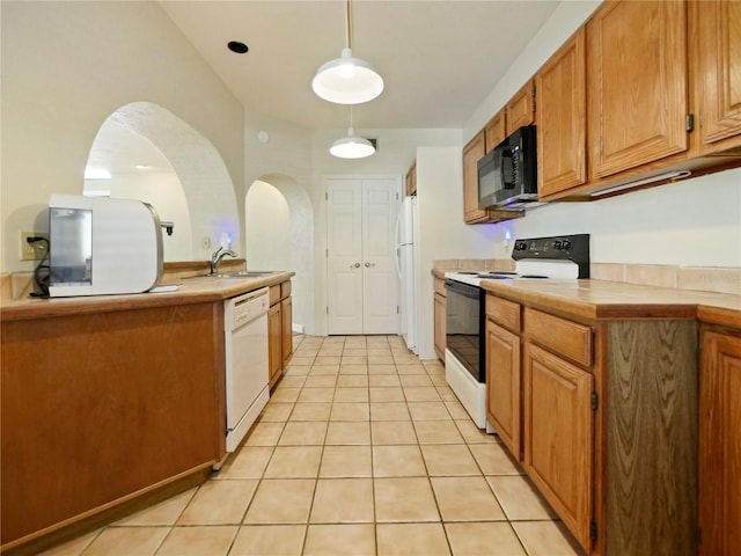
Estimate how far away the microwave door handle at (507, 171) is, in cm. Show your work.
Endpoints: (506, 149), (508, 189)
Physical size ≈ 27.4 cm
Apparent size = √((508 − 506)² + (189 − 149)²) = 40 px
Focal length ≈ 340 px
Depth = focal length × physical size / apparent size = 340 × 27.4 / 40 = 232.9 cm
